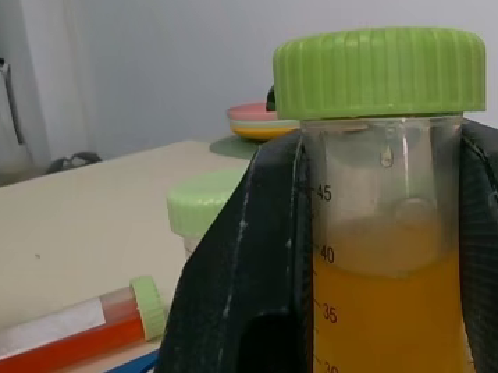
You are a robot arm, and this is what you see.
Range to the green screw cap seen at (390,70)? A rough figure will do. Tell me briefly. 8 centimetres.
how long is the thing, the green screw cap seen at (390,70)
A rough figure will do. Answer in a sentence. It comes to about 3 centimetres.
